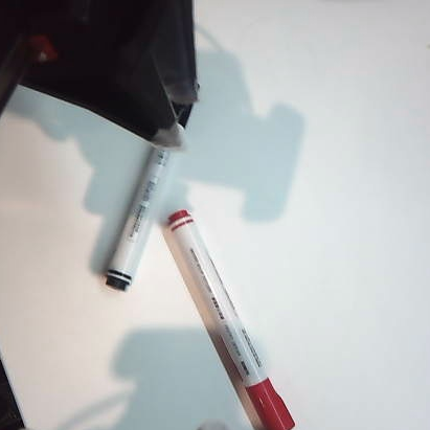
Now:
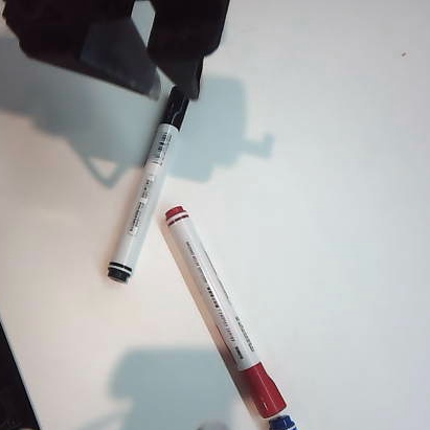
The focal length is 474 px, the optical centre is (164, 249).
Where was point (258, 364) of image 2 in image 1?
[266, 380]
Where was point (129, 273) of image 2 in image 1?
[128, 281]
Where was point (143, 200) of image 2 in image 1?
[145, 203]
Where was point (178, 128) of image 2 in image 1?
[182, 125]
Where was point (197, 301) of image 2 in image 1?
[200, 311]
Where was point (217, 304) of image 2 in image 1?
[222, 316]
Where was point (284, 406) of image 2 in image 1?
[292, 425]
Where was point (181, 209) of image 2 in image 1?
[185, 213]
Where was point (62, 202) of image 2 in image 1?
[58, 204]
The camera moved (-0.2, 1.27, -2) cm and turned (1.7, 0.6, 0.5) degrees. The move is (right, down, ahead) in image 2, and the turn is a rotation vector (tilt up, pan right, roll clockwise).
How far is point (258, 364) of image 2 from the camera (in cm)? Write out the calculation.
Same point in image 1: (266, 380)
Lens distortion: small
With the camera's turn undone = (266, 380) rotated by (-1.7, -0.6, -0.5) degrees = (263, 394)
Disparity in y = 394 − 364 = 30 px
Pixels from centre = 394 − 249 = 145 px
Depth = (focal length × move down − pixels from centre × move ahead) ÷ disparity = (474 × 1.27 − 145 × (-2)) ÷ 30 = (601.98 − (-290)) ÷ 30 = 891.98 ÷ 30 = 29.7 cm
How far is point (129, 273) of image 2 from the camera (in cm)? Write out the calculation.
Same point in image 1: (128, 281)
Lens distortion: small
With the camera's turn undone = (128, 281) rotated by (-1.7, -0.6, -0.5) degrees = (123, 296)
Disparity in y = 296 − 273 = 23 px
Pixels from centre = 296 − 249 = 47 px
Depth = (focal length × move down − pixels from centre × move ahead) ÷ disparity = (474 × 1.27 − 47 × (-2)) ÷ 23 = (601.98 − (-94)) ÷ 23 = 695.98 ÷ 23 = 30.3 cm
